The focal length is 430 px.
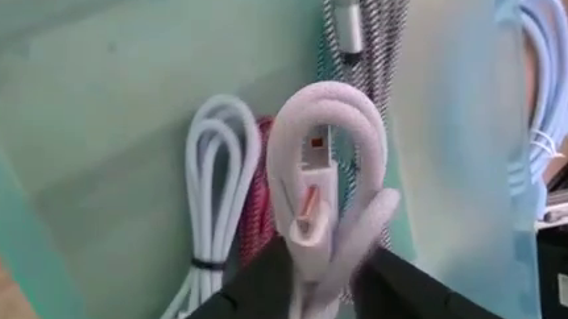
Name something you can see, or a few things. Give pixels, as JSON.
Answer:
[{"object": "coiled white USB cable", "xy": [323, 186]}]

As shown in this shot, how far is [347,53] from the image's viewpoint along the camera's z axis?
17.2 centimetres

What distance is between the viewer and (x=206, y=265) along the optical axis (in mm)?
156

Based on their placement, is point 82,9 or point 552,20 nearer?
point 82,9

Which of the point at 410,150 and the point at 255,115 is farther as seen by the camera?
the point at 410,150

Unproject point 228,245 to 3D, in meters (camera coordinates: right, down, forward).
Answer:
(-0.021, 0.032, 0.159)

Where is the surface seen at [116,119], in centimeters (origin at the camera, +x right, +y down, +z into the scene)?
(-5.7, -1.4, 14.5)

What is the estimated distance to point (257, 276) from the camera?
8.1 cm

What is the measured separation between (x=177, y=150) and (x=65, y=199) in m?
0.04

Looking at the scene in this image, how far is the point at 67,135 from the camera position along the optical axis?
0.14m

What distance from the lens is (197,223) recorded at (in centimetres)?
15.7

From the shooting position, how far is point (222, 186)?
162 mm

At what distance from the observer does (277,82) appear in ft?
0.59

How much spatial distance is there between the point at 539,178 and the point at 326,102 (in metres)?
0.28

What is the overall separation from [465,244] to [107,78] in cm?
24.2

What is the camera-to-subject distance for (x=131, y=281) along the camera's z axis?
0.507 ft

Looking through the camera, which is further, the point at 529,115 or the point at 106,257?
the point at 529,115

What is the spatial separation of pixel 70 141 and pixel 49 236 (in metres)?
0.03
